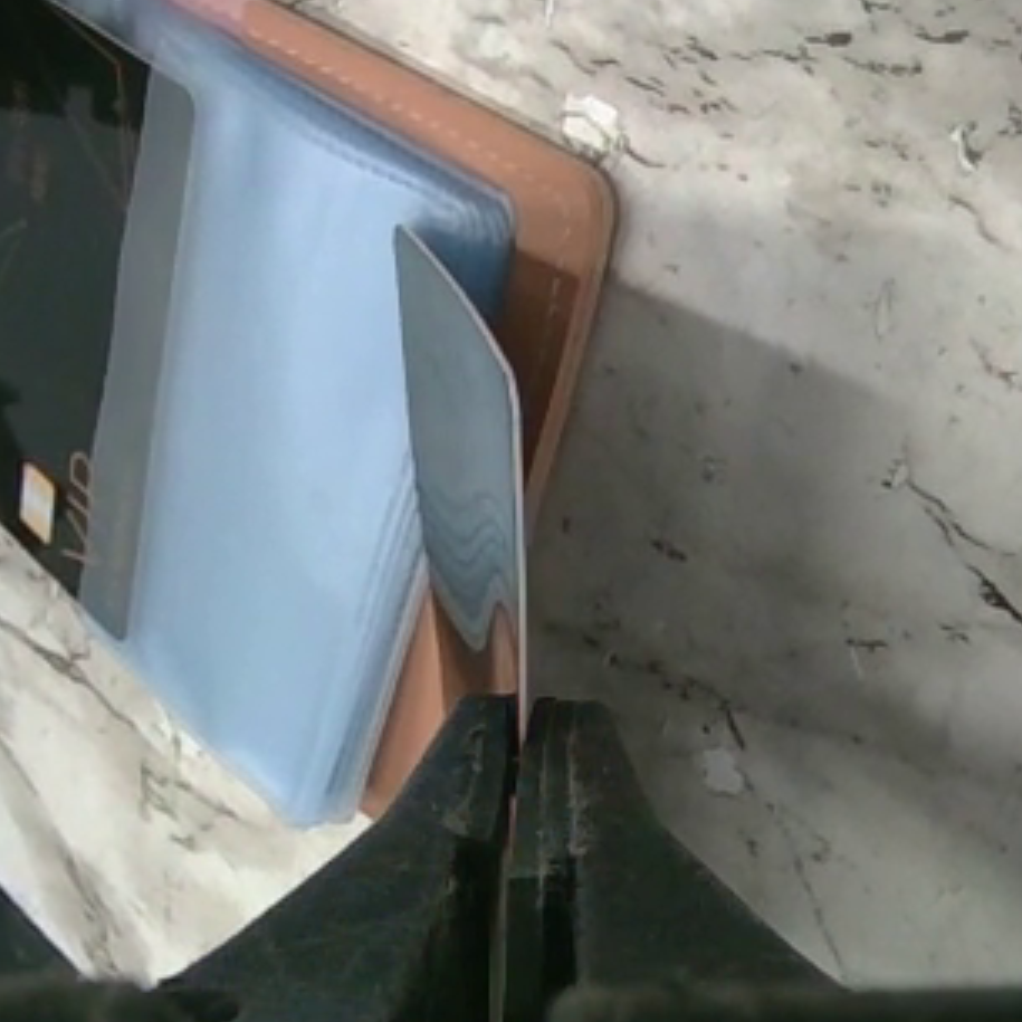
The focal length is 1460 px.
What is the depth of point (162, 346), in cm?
19.9
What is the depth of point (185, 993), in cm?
7.6
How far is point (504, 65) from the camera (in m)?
0.157
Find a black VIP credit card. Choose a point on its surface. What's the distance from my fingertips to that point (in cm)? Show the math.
Where the fingertips would meet: pixel (534, 725), depth: about 14.9 cm
Black VIP credit card: pixel (72, 175), depth: about 20.1 cm
Ahead = object depth - fingertip depth = 20.1 - 14.9 = 5.2 cm
Right of the fingertips: about -6.7 cm
Down from the fingertips: about -7.0 cm
Total distance = sqrt(ahead^2 + right^2 + down^2) = sqrt(5.2^2 + (-6.7)^2 + (-7.0)^2) = 11.0 cm
